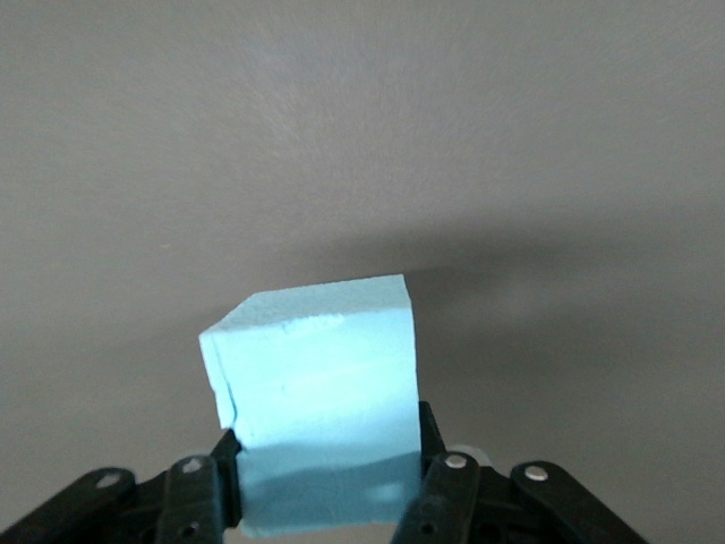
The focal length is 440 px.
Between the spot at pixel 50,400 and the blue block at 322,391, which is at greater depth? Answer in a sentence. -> The spot at pixel 50,400 is deeper.
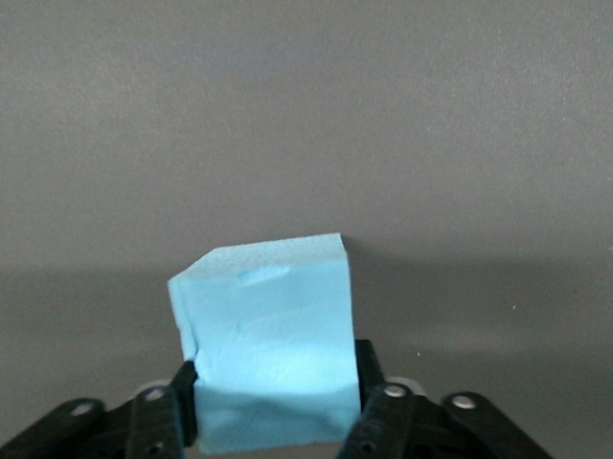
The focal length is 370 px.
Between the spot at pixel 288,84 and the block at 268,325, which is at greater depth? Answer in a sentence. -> The spot at pixel 288,84 is deeper.
